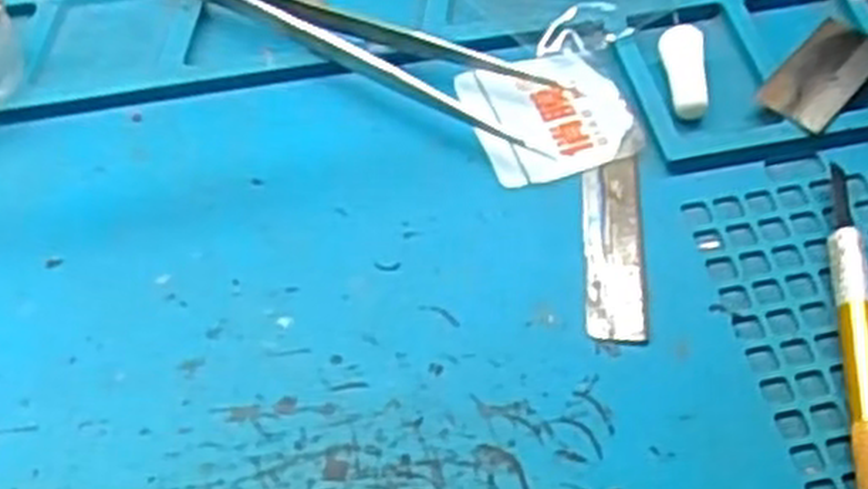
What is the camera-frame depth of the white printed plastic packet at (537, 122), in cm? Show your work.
Edge pixels: (475, 133), (627, 103)
Physical span across the line of sight ≈ 3.7 cm
Apparent span = √((627 − 475)² + (133 − 103)²) = 155 px
Focal length ≈ 1030 px
Distance from the camera = focal length × physical span / apparent span = 1030 × 3.7 / 155 = 24.6 cm
